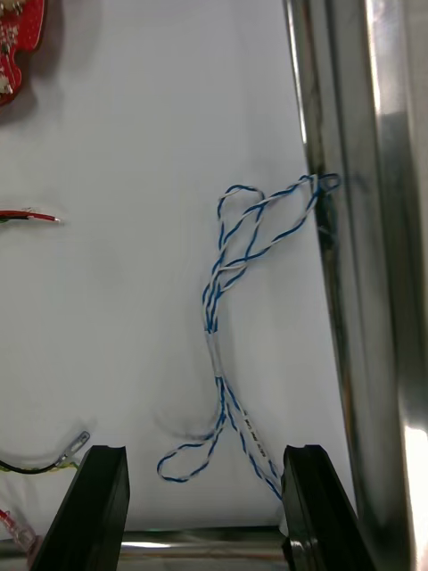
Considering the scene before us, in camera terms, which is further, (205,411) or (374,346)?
(205,411)

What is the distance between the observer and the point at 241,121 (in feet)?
0.45

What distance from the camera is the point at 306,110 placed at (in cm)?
13.2

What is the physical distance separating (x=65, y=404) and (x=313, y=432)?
116mm

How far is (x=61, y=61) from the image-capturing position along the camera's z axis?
14.2 centimetres

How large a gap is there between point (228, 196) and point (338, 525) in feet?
0.37

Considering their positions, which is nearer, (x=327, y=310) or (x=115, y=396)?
(x=327, y=310)

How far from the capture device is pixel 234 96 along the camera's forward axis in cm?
13.5

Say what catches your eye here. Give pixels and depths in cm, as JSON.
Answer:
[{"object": "metal tray", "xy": [358, 268], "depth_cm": 12.8}]

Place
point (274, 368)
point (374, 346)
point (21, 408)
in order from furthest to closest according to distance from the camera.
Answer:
point (21, 408) → point (274, 368) → point (374, 346)

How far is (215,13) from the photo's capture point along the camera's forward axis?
13.1 cm

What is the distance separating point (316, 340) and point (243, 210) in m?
0.06

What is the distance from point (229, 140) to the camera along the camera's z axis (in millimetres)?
138

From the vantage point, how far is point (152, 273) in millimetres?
152

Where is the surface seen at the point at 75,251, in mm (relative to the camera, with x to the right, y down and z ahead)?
(-58, -15, 155)

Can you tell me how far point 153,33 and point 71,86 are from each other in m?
0.04

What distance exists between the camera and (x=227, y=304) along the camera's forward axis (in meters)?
0.15

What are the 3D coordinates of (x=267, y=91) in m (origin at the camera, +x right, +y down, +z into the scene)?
(0.023, -0.074, 0.133)
